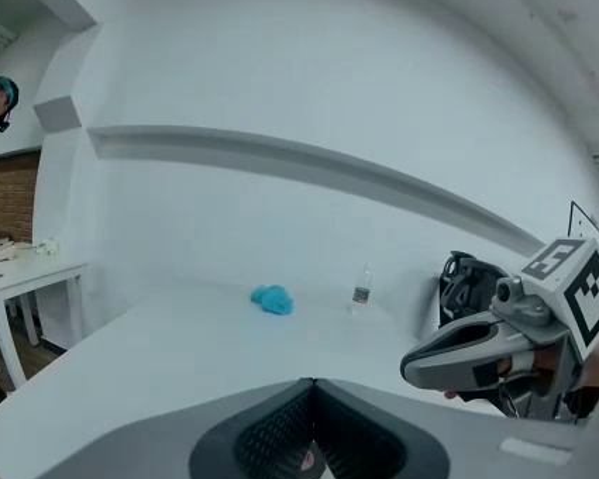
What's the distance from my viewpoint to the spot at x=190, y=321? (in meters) I'd estimate 0.548 m.
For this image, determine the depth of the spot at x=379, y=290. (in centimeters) 115.7 cm, roughly.
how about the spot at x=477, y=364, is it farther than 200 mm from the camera No.
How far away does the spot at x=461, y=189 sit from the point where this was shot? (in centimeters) 104.9 cm or so.
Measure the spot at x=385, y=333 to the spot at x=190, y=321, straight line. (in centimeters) 67.9 cm or so.
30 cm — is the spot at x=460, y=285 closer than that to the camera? No.
